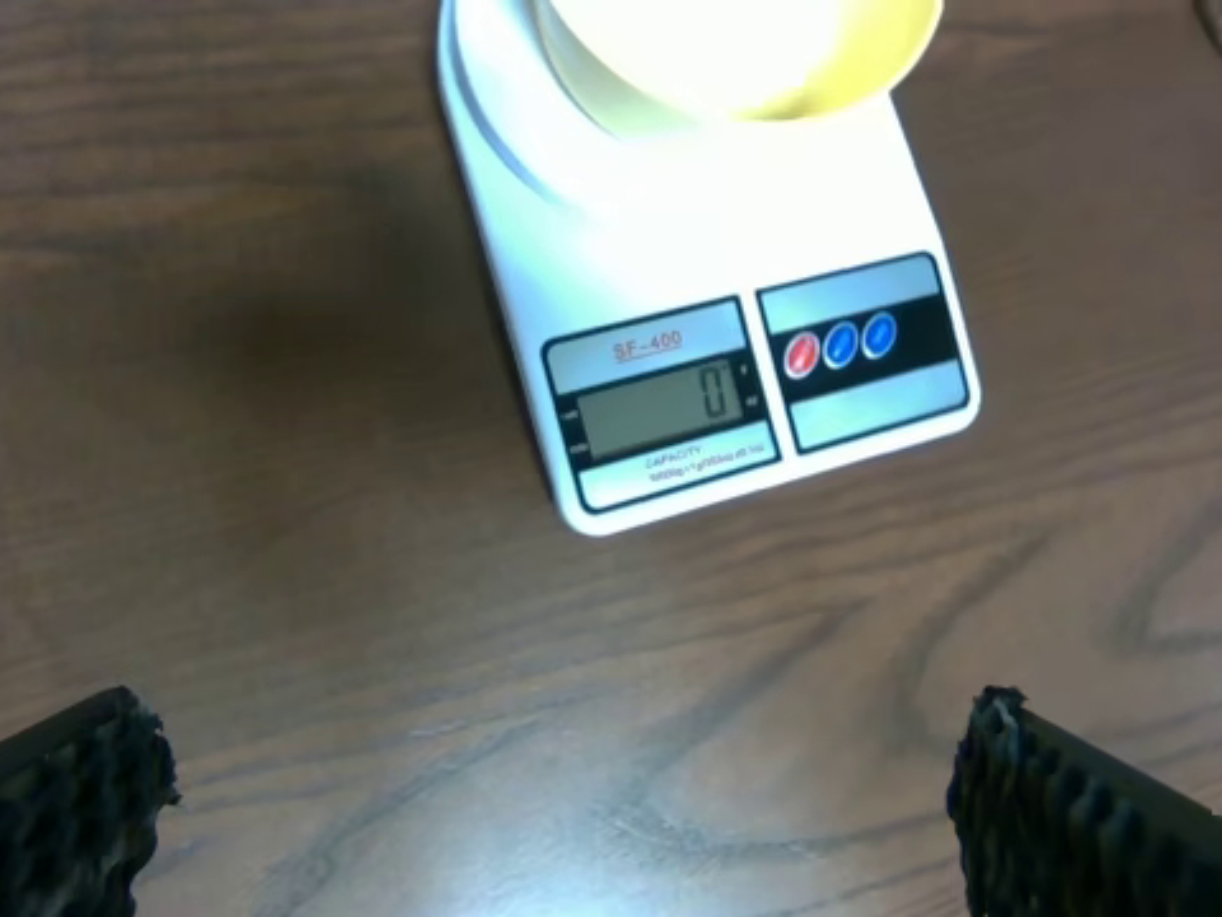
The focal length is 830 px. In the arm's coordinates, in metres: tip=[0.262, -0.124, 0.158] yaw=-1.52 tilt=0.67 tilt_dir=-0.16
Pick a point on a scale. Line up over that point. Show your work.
Scale: at (716, 255)
Where the gripper would land: (473, 673)
Offset right in the image ≈ 0.071 m
Offset up in the image ≈ 0.132 m
Image right, in the arm's axes = (cos(yaw), sin(yaw)) = (cos(-1.52), sin(-1.52)) = (0.051, -0.999)
Image up, in the arm's axes = (-sin(yaw), cos(yaw)) = (0.999, 0.051)
Move = offset right × image right + offset up × image up = 0.071 × (0.051, -0.999) + 0.132 × (0.999, 0.051) = (0.135, -0.064) m
New position = tip + move = (0.262, -0.124) + (0.135, -0.064) = (0.397, -0.188) m
Distance to move = √(0.135² + (-0.064)²) = 0.149 m
Already lined up (within 0.02 m)? 0.149 ≥ 0.02, so no
